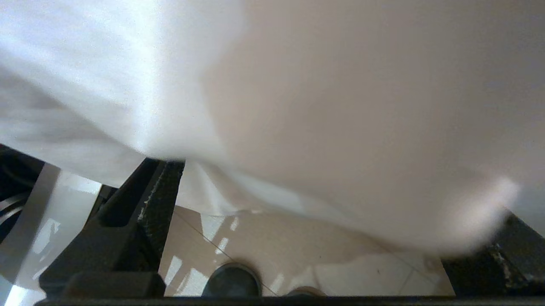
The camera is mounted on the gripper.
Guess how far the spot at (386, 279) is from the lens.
57.9 centimetres
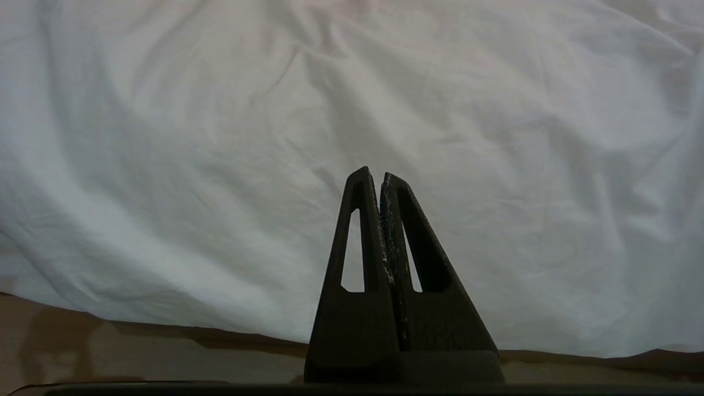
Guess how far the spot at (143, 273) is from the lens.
28.6 centimetres
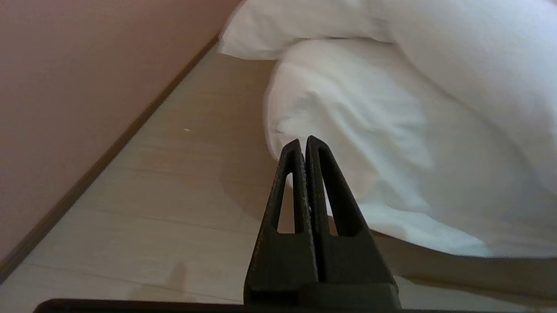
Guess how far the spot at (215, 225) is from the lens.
84.6 centimetres
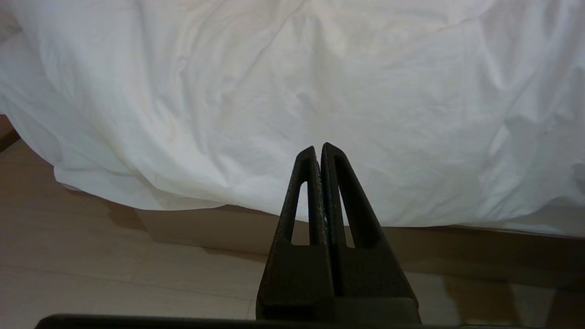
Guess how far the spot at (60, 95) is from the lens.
38.5 centimetres
